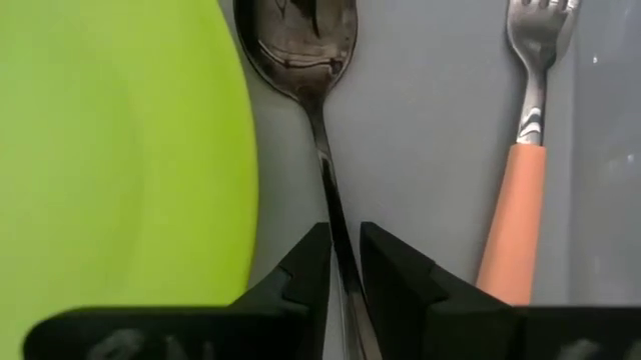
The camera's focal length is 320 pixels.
1. Would a small leftward shift of the gripper, as seen by the wrist camera, take it away from or toward the fork @ (542, 19)?
away from
2. Which of the fork @ (542, 19) or the spoon @ (296, 33) would a right-to-left scan of the image pass over first?
the fork
